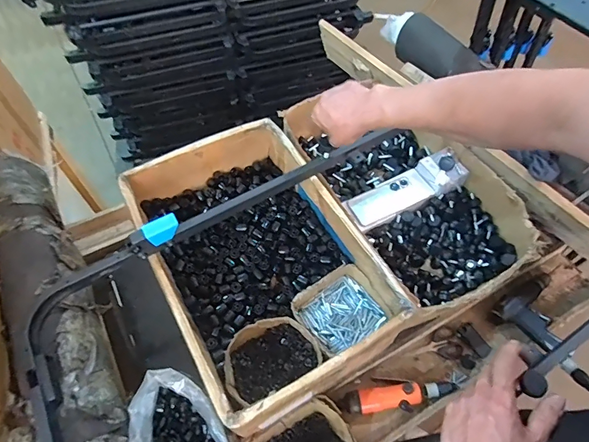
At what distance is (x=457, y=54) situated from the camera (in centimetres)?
96.1

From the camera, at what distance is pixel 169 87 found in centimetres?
154.6

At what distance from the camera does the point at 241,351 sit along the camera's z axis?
74.7 centimetres

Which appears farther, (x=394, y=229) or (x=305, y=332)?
(x=394, y=229)

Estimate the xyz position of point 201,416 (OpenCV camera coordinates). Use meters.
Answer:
(-0.139, 0.292, 0.599)

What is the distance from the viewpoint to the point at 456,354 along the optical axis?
80.8cm

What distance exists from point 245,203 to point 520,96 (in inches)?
18.49

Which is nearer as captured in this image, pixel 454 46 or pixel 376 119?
pixel 376 119

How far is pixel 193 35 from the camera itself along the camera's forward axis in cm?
137.9

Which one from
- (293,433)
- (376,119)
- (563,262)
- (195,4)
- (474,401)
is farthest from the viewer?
(195,4)

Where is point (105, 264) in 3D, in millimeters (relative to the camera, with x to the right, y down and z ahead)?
(-302, 69, 642)

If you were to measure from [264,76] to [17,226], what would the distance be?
3.938ft

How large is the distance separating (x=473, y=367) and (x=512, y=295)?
18.1cm

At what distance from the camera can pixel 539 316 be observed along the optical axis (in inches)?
31.83

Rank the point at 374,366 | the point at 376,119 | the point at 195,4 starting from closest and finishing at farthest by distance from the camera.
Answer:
the point at 376,119 < the point at 374,366 < the point at 195,4

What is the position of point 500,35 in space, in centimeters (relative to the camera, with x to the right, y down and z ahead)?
(53.3, -47.9, 99.7)

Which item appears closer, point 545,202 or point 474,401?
point 474,401

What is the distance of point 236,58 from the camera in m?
1.454

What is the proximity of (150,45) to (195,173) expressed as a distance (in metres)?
0.758

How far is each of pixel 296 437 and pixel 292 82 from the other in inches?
56.92

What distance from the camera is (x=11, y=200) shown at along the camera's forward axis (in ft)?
2.427

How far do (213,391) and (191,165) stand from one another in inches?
18.35

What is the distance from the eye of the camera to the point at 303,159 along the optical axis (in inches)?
32.28
